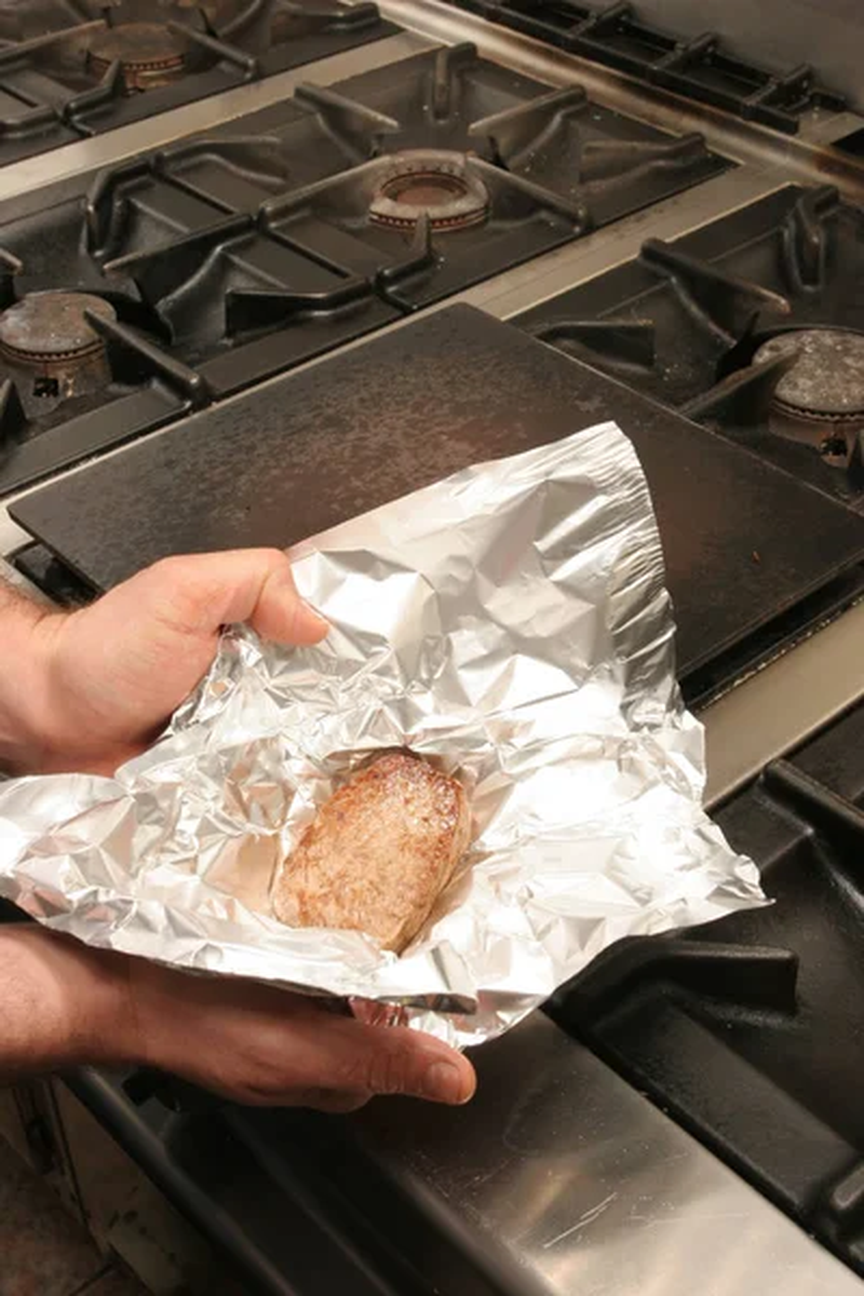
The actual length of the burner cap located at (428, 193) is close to nine centimetres.
